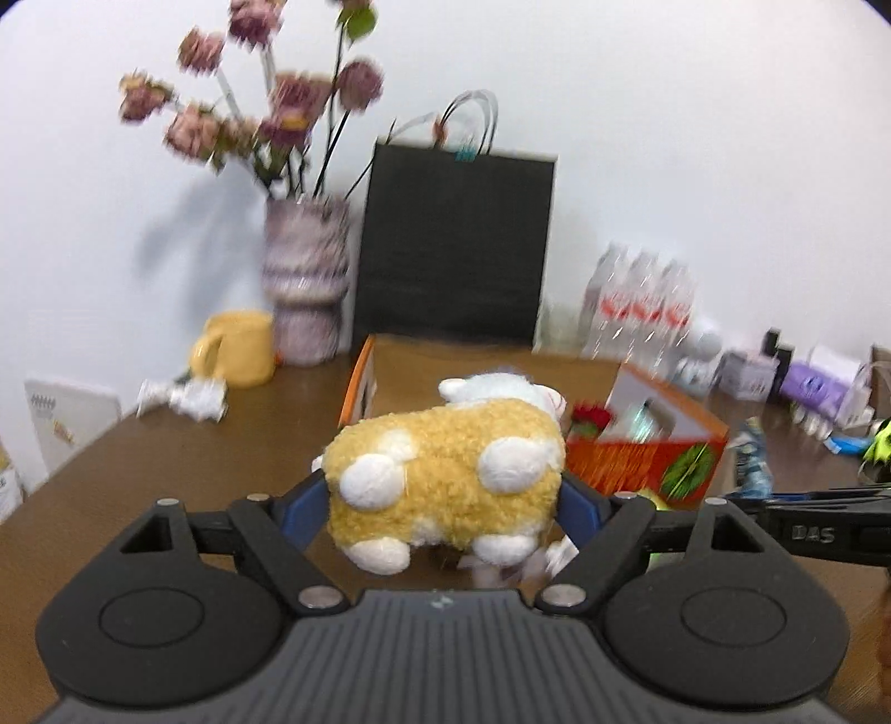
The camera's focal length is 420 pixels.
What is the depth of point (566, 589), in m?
0.06
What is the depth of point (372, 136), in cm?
58.5
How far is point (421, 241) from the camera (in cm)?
54.1
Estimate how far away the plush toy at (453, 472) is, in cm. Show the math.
Real span ≈ 8.0 cm
Edge pixels: (327, 482), (563, 464)
Span in the image = √((563 - 327)² + (482 - 464)²) = 237 px
Depth = focal length · real span / span in the image = 420 · 8.0 / 237 = 14.2 cm
